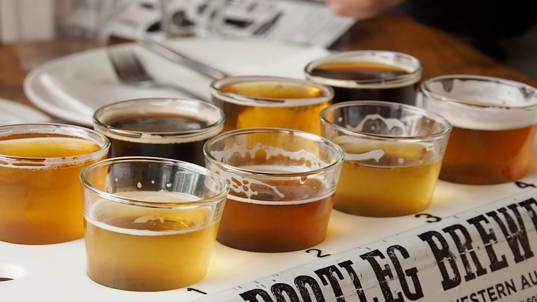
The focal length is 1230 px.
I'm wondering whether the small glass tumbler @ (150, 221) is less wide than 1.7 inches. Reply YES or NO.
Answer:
NO.
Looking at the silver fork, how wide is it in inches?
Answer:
0.8
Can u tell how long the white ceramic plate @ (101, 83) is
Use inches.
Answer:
10.5
